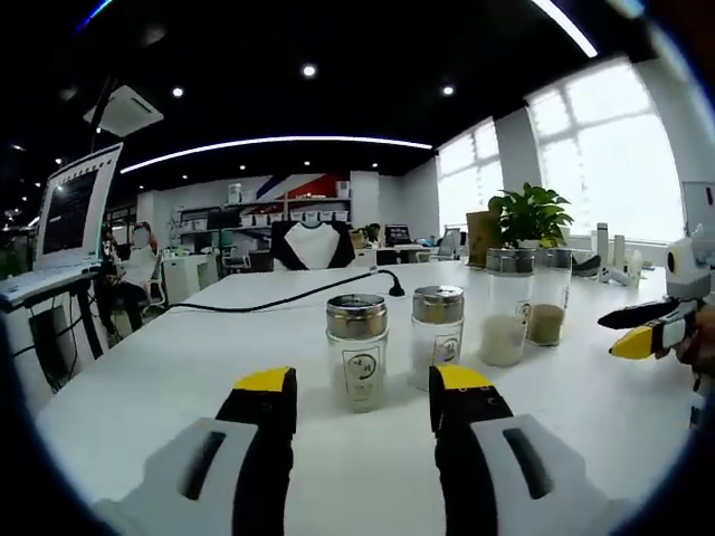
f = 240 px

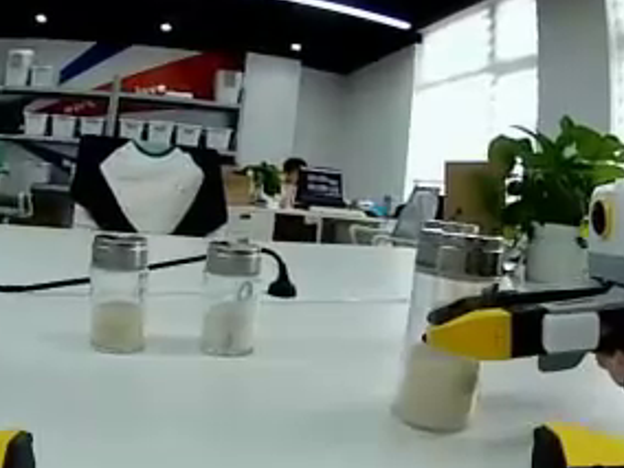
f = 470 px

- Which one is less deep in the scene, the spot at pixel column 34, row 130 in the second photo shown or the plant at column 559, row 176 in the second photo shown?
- The plant at column 559, row 176 in the second photo shown
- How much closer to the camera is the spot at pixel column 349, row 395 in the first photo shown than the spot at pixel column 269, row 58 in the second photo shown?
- 5.138 m
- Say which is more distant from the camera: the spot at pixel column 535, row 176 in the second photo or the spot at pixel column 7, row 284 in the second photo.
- The spot at pixel column 535, row 176 in the second photo
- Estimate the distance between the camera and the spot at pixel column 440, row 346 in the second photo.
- 0.238 m
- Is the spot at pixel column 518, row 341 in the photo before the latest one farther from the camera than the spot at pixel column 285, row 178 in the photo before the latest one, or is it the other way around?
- The spot at pixel column 285, row 178 in the photo before the latest one
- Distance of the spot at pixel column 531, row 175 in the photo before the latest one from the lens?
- 2.104 m
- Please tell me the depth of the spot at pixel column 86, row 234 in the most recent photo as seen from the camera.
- 0.960 m
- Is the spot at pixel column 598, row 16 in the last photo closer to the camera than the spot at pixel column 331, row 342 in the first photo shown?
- Nope
